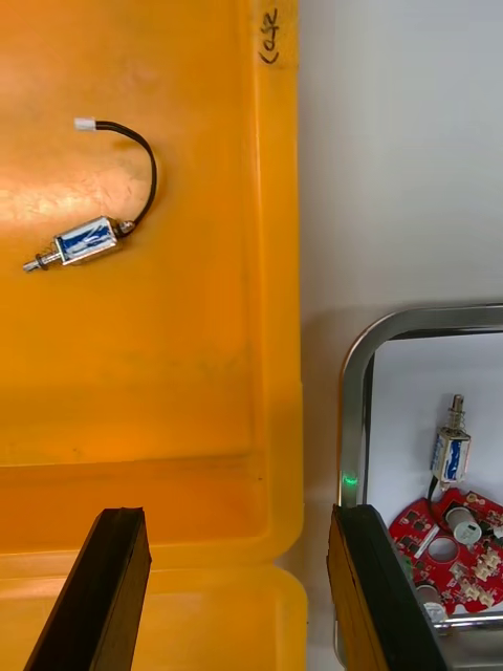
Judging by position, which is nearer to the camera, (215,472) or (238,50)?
(238,50)

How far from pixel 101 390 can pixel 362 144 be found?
20.0 centimetres

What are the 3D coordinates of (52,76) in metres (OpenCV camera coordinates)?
(-0.093, -0.122, 0.200)

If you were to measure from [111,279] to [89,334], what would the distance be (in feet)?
0.115

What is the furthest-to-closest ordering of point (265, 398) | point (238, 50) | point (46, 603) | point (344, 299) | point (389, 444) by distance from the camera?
point (46, 603) > point (389, 444) > point (344, 299) > point (238, 50) > point (265, 398)

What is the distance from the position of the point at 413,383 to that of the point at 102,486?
7.64 inches

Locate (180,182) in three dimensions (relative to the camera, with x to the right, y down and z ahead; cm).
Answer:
(-3.2, -7.4, 21.5)

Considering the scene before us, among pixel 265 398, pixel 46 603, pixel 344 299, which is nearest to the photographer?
pixel 265 398

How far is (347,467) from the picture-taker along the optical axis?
22.6cm

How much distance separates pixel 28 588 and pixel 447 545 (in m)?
0.255

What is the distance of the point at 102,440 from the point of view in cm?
25.1

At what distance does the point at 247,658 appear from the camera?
30.1cm

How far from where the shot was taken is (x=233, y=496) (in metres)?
0.225

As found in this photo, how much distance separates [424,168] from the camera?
21.8cm

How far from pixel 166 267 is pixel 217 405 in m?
0.087

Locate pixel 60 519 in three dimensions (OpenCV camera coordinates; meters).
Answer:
(-0.095, 0.102, 0.213)

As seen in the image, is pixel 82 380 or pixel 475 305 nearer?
pixel 475 305

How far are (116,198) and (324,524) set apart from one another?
24.0cm

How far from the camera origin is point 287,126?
5.84 inches

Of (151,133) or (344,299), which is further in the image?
(344,299)

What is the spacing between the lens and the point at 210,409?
24.8 cm

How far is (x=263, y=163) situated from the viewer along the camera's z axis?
0.151 m

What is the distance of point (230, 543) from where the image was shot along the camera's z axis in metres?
0.195
